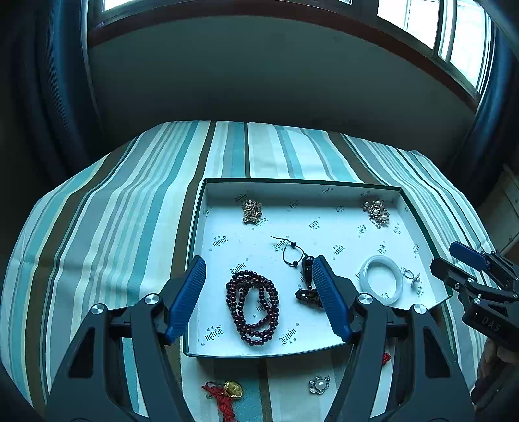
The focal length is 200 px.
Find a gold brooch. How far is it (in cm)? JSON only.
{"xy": [251, 211], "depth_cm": 25.9}
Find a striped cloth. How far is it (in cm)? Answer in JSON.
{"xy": [129, 211], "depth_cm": 25.1}
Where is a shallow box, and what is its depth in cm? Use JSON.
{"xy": [324, 185], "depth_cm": 28.0}
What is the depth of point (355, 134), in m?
0.75
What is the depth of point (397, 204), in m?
0.30
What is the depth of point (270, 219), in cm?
26.5
